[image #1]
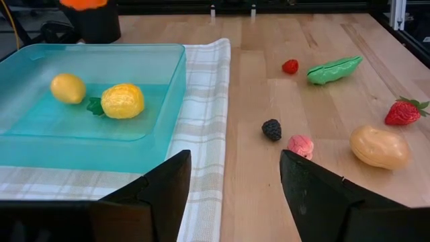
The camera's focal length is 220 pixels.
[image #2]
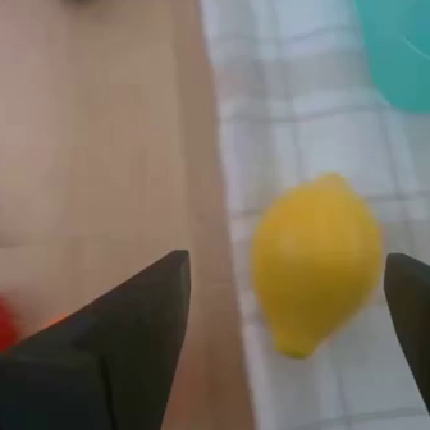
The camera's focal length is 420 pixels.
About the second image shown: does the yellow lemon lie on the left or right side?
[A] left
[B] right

B

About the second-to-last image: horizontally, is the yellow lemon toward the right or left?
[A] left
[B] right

A

